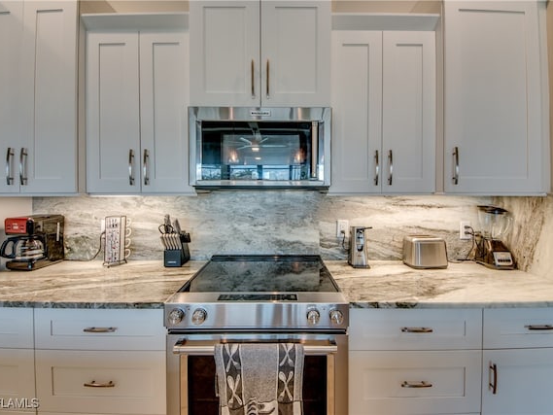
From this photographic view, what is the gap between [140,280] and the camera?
5.18ft

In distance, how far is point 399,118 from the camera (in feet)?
5.26

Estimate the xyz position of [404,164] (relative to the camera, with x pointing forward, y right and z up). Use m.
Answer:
(1.61, 0.71, 0.24)

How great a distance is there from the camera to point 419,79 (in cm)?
160

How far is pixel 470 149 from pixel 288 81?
104 cm

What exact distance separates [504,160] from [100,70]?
2257 millimetres

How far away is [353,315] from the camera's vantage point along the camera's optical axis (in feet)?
4.19

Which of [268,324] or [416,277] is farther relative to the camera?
[416,277]

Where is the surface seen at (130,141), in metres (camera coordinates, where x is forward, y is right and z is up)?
(1.64, -0.80, 0.36)

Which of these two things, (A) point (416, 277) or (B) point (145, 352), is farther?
(A) point (416, 277)

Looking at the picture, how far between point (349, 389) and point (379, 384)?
14 cm

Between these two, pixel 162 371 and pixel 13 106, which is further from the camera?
pixel 13 106

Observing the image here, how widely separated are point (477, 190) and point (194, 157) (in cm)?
152

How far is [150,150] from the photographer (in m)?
1.64

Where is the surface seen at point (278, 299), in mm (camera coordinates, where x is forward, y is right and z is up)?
(1273, 9, -400)

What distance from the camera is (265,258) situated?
1958 mm

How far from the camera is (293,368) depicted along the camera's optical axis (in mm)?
1177

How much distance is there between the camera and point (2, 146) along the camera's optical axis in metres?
1.62

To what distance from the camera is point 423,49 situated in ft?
5.26

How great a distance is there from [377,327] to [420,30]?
1.57m

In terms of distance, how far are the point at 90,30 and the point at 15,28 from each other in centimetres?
38
